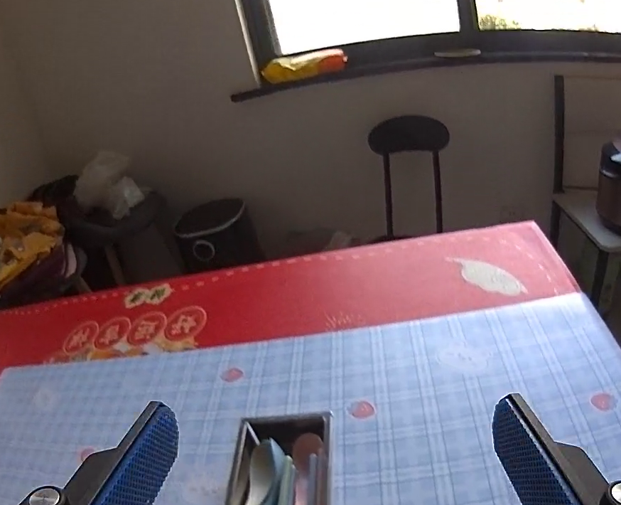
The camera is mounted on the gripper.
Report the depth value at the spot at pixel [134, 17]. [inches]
About 46.3 inches.
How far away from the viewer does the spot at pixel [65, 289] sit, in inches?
About 41.1 inches.
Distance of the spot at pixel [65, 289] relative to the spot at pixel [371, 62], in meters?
About 1.113 meters.
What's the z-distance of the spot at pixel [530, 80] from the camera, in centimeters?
About 120.9 centimeters.
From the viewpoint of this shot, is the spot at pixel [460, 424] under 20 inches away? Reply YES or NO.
YES.
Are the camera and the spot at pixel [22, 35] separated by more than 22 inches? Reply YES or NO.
YES.
